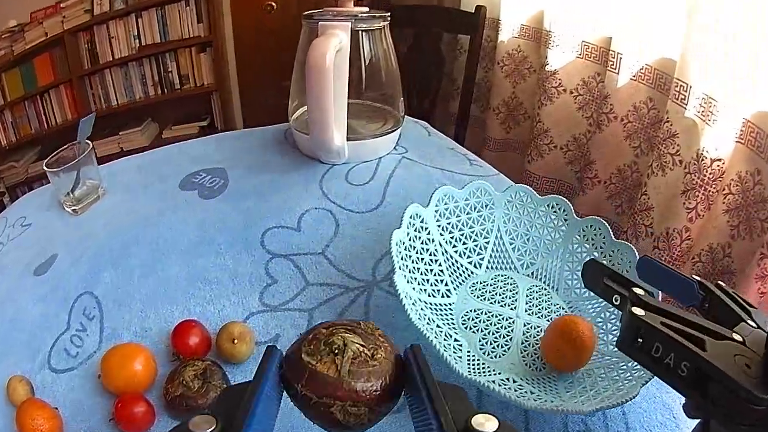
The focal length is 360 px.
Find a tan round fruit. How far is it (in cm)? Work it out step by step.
Pixel: (235, 342)
Edges: (234, 320), (234, 364)
Size in the image = 364 - 320 = 44 px
Real size ≈ 2.9 cm
Depth = focal length * real size / size in the image = 360 * 2.9 / 44 = 23.7 cm
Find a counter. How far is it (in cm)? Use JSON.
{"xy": [158, 250], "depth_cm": 31.5}
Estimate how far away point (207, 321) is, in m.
0.257
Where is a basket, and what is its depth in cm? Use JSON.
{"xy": [494, 238], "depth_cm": 30.3}
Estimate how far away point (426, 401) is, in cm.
8.7
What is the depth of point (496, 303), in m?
0.264
